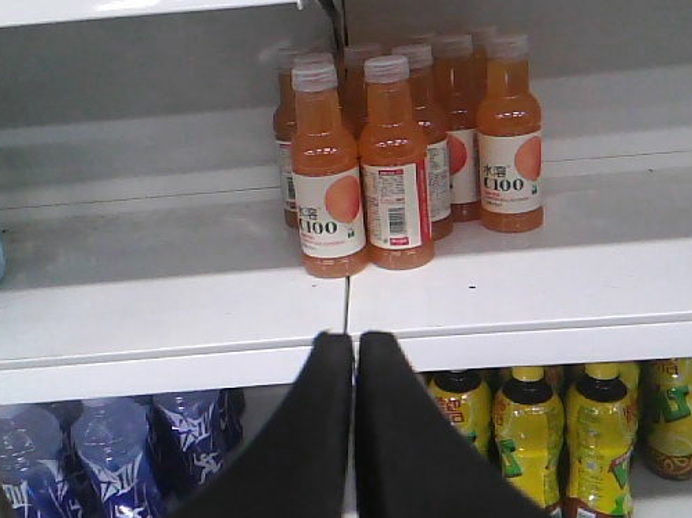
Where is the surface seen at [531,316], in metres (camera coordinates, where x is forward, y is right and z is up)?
(0.557, 0.150, -0.046)

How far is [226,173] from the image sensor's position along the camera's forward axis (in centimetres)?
86.3

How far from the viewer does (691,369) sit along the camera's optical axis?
27.92 inches

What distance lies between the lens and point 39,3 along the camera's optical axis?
44.1 centimetres

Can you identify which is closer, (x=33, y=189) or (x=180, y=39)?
(x=180, y=39)

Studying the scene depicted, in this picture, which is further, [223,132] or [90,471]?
[223,132]

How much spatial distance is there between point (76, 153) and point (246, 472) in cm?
86.4

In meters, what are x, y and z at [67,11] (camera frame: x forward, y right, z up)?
(0.442, -0.181, 0.161)

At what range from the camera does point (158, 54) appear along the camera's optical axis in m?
0.805

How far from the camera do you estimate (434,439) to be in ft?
0.275

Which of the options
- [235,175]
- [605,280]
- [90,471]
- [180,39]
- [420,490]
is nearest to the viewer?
[420,490]

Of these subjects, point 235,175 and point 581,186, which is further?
point 235,175

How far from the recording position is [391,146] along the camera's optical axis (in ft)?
2.001

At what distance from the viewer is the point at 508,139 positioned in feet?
2.183

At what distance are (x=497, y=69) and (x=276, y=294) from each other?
303 mm

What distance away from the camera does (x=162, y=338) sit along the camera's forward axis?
1.936 ft

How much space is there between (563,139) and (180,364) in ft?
1.747

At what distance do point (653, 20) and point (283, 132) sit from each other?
1.456 ft

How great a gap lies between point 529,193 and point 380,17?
10.97 inches

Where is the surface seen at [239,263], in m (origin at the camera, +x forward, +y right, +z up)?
(0.707, -0.109, -0.005)

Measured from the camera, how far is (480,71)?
2.243 feet

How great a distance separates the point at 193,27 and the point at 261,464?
789mm

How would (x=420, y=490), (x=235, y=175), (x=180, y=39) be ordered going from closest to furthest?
(x=420, y=490) < (x=180, y=39) < (x=235, y=175)
